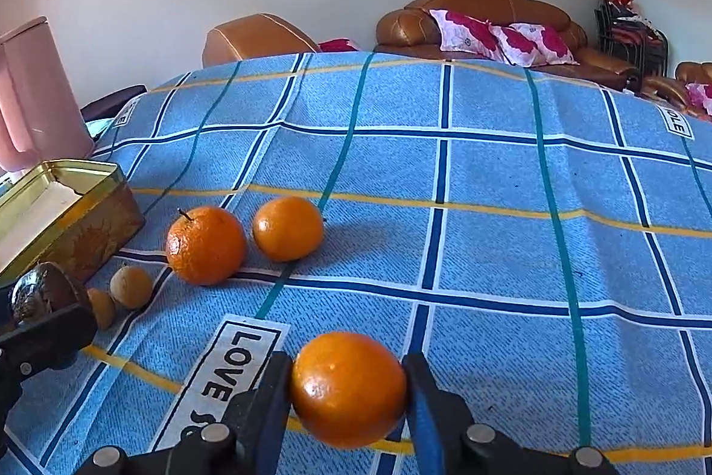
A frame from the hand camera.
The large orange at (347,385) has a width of 3 cm.
